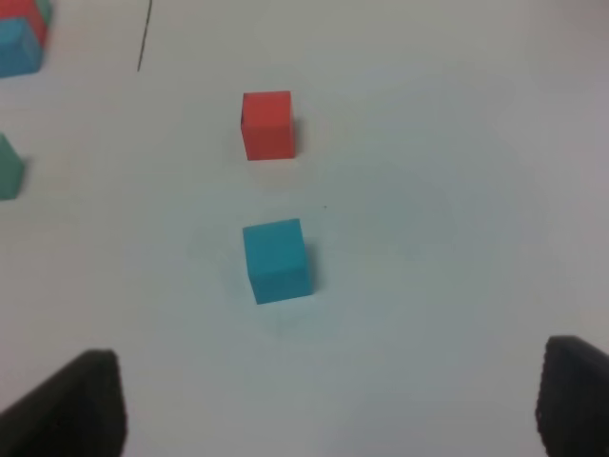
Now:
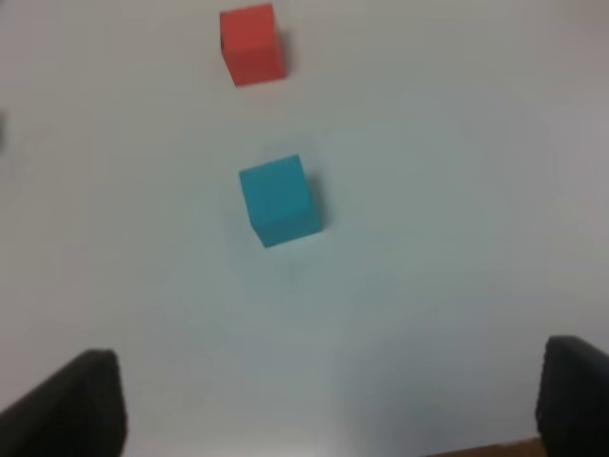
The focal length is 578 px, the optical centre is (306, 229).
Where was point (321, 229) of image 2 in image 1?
[313, 292]
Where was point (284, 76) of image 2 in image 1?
[295, 156]
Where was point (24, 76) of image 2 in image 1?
[55, 132]
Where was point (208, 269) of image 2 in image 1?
[200, 318]
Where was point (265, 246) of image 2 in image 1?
[259, 302]
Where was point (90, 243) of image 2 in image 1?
[91, 283]
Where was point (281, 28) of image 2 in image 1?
[295, 116]
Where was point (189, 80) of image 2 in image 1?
[207, 151]
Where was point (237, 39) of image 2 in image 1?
[256, 117]
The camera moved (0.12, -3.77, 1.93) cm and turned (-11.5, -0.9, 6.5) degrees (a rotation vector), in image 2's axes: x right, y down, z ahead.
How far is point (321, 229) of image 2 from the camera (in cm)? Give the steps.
Same point in image 1: (313, 292)
Lens distortion: small
Corrected for the turn = (313, 292) rotated by (11.5, 0.9, -6.5) degrees = (323, 174)
Shift in y = 174 - 229 = -55 px
Pixels from centre = 174 - 229 = -55 px
Depth = (focal length * move down - pixels from centre * move ahead) / shift = (578 * (-3.77) - (-55) * 1.93) / (-55) = (-2179.06 - (-106.15)) / (-55) = -2072.91 / (-55) = 37.7 cm
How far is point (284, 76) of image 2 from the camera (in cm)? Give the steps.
Same point in image 1: (295, 156)
Lens distortion: small
Corrected for the turn = (295, 156) rotated by (11.5, 0.9, -6.5) degrees = (288, 35)
Shift in y = 35 - 76 = -41 px
Pixels from centre = 35 - 229 = -194 px
Depth = (focal length * move down - pixels from centre * move ahead) / shift = (578 * (-3.77) - (-194) * 1.93) / (-41) = (-2179.06 - (-374.42)) / (-41) = -1804.64 / (-41) = 44.0 cm
